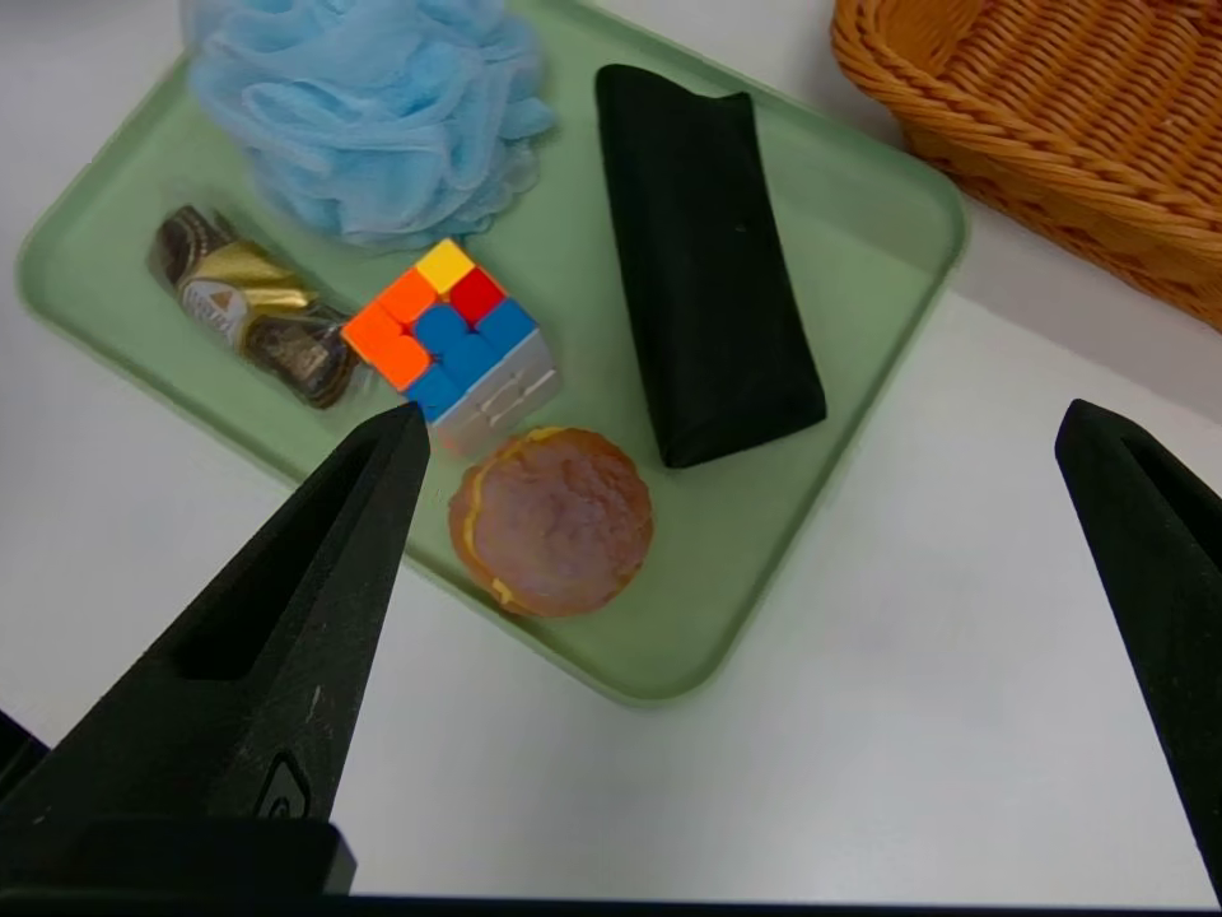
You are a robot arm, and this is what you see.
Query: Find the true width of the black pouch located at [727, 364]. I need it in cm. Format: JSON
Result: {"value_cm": 6.6}
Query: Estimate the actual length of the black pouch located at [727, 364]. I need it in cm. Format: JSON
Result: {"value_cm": 16.8}
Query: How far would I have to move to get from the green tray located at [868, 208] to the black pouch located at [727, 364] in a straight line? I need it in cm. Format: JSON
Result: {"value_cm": 11.7}
